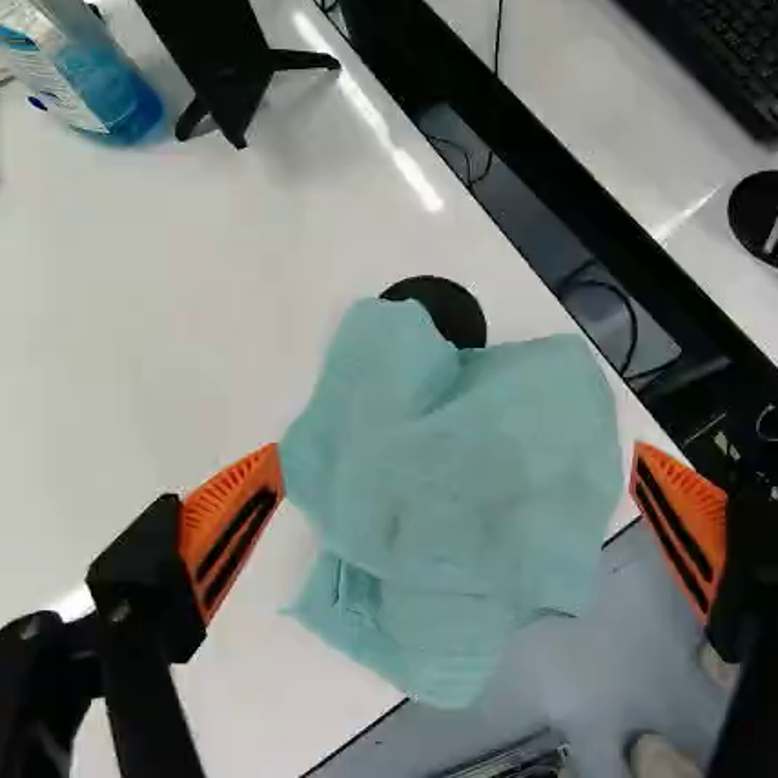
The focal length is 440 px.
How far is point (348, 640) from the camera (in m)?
0.260
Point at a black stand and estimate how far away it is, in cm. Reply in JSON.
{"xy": [758, 195], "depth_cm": 34.7}
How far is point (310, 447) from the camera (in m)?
0.283
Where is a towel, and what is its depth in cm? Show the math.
Location: (456, 476)
Edges: (405, 691), (476, 351)
Size in the image = sqrt((476 - 405)**2 + (691 - 351)**2) = 347 px
True size ~ 20.0 cm
Distance = focal length * true size / size in the image = 440 * 20.0 / 347 = 25.4 cm
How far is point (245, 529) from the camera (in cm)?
15.0
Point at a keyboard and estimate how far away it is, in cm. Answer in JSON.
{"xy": [711, 13], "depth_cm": 36.7}
